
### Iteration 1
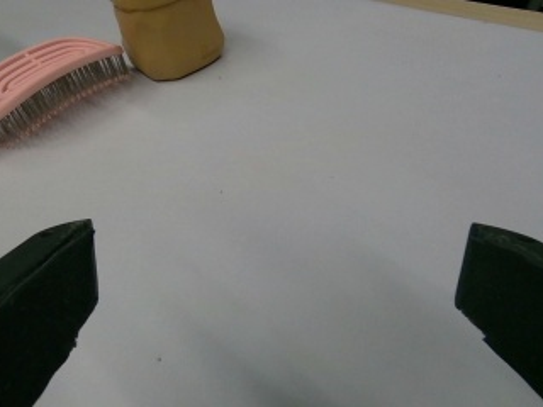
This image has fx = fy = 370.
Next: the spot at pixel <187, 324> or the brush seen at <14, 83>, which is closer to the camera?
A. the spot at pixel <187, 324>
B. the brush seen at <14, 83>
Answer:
A
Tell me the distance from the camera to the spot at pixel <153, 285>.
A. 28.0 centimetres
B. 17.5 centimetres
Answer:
B
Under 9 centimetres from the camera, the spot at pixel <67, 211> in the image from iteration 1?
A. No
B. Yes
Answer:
A

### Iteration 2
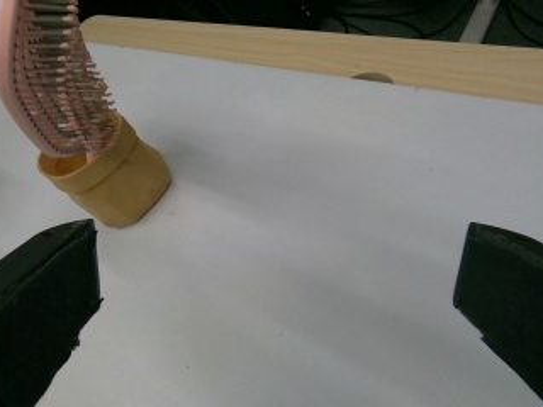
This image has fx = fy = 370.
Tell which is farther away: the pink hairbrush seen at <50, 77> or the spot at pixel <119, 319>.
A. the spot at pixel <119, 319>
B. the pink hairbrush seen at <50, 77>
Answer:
A
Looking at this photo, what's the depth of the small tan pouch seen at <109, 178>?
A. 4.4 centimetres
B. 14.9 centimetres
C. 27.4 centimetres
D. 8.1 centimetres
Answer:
C
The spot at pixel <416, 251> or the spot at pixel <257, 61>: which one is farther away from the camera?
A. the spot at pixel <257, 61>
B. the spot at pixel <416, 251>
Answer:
A
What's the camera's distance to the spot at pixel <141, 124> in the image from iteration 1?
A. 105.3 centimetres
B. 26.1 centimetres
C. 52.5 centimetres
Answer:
B
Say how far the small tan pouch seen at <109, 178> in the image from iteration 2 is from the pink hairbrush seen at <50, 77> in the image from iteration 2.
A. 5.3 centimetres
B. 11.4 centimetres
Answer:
B
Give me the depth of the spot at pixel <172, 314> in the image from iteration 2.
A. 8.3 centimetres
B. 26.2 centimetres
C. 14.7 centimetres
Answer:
B
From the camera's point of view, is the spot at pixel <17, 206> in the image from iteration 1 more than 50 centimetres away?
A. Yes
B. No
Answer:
B
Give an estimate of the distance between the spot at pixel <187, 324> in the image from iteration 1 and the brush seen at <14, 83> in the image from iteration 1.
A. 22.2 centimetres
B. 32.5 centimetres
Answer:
A
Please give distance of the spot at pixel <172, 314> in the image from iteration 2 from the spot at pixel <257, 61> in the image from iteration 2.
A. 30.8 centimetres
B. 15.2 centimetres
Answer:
A
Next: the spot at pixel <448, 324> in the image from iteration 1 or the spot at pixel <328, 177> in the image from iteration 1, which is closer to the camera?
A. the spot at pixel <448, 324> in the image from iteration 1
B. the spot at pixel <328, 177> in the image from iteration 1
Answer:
A
